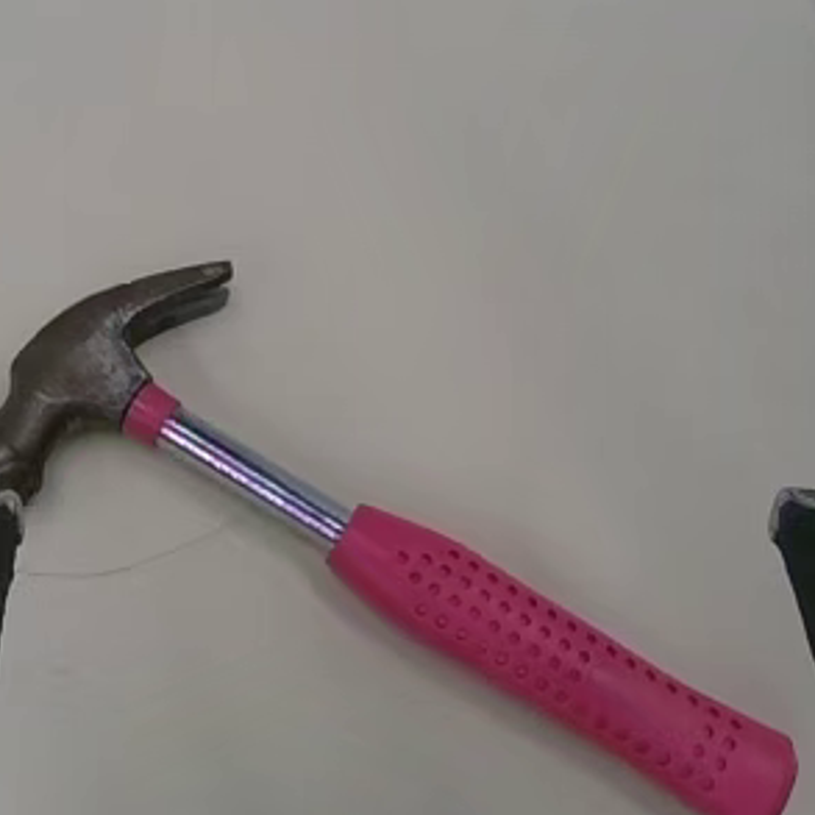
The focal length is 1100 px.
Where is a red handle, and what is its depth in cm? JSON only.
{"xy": [465, 610], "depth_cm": 22.2}
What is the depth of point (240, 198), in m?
0.267
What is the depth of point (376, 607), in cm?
23.3
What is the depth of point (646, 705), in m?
0.218
